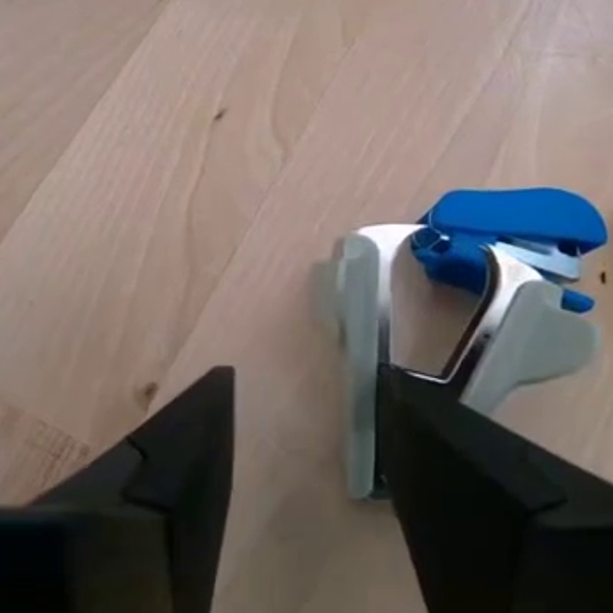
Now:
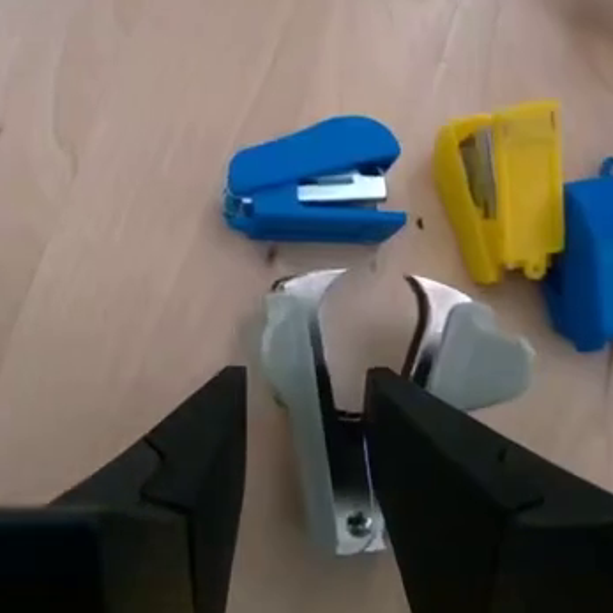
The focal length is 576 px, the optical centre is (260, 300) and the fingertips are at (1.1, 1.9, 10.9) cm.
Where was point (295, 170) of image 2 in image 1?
[499, 225]
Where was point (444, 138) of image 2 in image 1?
out of view
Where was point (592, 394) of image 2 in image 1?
out of view
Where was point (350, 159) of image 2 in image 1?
[555, 232]
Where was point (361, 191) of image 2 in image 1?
[555, 265]
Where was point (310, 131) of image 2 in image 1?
[520, 192]
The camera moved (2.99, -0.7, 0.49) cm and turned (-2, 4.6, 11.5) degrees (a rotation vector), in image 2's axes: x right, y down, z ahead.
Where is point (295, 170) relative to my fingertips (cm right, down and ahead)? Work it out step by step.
In image 1: (499, 225)
Lens distortion: small
Without the rotation = (499, 225) rotated by (2, -4.6, -11.5) degrees = (427, 166)
Disparity in x = 427 - 295 = 132 px
Pixels from centre = 427 - 260 = 167 px
Depth = (focal length · move right - pixels from centre · move ahead) / disparity = (576 · 2.99 - 167 · 0.49) / 132 = (1722.24 - 81.83) / 132 = 1640.41 / 132 = 12.4 cm
Right of the camera = (x - centre x) · depth / focal length = (295 - 260) · 12.4 / 576 = 0.8 cm
Down from the camera = (y - centre y) · depth / focal length = (170 - 300) · 12.4 / 576 = -2.8 cm
From the fingertips = (right, down, depth) - fingertips = (0.8, -2.8, 12.4) - (1.1, 1.9, 10.9) = (-0.3, -4.7, 1.5) cm
Between the fingers? no
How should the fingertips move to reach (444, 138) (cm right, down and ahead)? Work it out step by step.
In image 1: out of view, so can't triangulate
Depth by eye ≈ 13.4 cm
Right of the camera = (x - centre x) · depth / focal length = (444 - 260) · 13.4 / 576 = 4.3 cm
Down from the camera = (y - centre y) · depth / focal length = (138 - 300) · 13.4 / 576 = -3.8 cm
From the fingertips = (right, down, depth) - fingertips = (4.3, -3.8, 13.4) - (1.1, 1.9, 10.9) = (3.2, -5.7, 2.5) cm
Between the fingers? no
